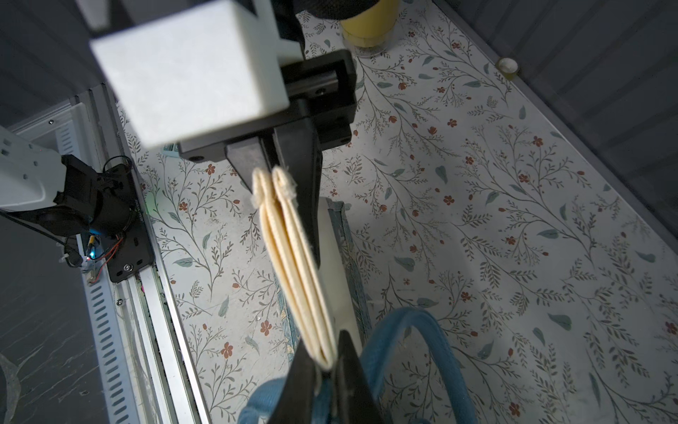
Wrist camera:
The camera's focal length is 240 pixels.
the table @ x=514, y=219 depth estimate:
38.3 cm
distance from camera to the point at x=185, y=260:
39.6 cm
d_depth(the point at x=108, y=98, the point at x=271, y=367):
15.5 cm
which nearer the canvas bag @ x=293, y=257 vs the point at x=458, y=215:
The canvas bag @ x=293, y=257
